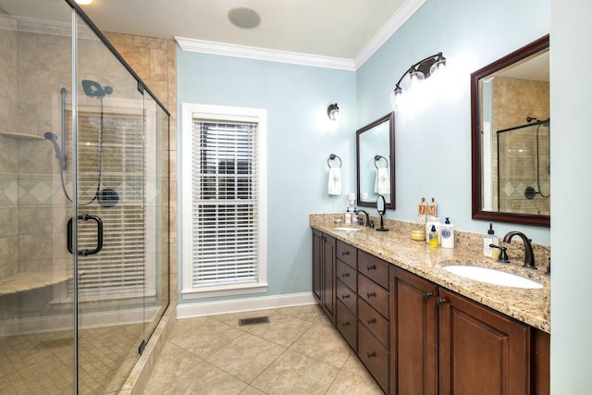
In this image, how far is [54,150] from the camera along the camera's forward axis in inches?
49.6

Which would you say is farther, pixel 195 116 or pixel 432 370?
pixel 195 116

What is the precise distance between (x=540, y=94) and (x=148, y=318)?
9.52 feet

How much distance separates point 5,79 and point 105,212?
78cm

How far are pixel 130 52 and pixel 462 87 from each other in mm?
2981

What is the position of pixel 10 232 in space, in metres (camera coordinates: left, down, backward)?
(1.29, 0.16, -1.15)

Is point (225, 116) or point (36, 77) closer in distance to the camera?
point (36, 77)

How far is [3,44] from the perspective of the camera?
1123 millimetres

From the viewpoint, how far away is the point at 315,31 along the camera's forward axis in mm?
2490

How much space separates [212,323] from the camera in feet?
8.30

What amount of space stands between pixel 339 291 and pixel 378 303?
0.68m

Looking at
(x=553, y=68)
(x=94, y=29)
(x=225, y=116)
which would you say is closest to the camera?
(x=553, y=68)

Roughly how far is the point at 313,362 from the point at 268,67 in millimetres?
2869

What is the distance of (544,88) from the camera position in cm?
120

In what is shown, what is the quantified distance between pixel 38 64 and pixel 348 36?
2423 mm

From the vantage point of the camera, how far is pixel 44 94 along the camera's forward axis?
122 cm

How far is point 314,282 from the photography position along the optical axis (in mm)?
2900

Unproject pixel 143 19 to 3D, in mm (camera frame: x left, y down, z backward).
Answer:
(1390, -1622, -2340)

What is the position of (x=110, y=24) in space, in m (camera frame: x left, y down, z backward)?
(1.75, -1.63, -2.41)

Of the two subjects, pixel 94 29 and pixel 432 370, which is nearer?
pixel 432 370

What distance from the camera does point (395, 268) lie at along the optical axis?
136 cm

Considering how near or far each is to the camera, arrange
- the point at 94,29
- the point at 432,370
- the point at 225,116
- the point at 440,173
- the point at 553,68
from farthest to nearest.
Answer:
1. the point at 225,116
2. the point at 440,173
3. the point at 94,29
4. the point at 432,370
5. the point at 553,68

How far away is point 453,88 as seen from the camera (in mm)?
1709
